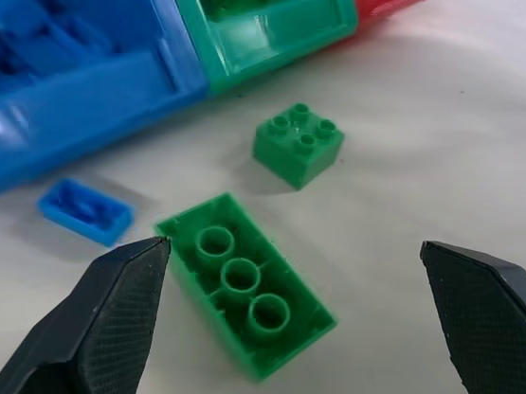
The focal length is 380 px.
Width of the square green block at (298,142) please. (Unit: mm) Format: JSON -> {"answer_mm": 38}
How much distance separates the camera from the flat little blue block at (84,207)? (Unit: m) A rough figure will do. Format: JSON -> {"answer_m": 0.15}
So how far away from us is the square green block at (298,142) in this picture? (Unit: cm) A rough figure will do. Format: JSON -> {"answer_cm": 18}
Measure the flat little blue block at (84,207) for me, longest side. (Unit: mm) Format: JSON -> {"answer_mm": 34}
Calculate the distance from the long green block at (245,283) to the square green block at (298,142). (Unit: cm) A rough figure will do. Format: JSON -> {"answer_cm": 8}
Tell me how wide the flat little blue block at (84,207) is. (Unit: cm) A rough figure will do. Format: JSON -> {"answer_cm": 2}
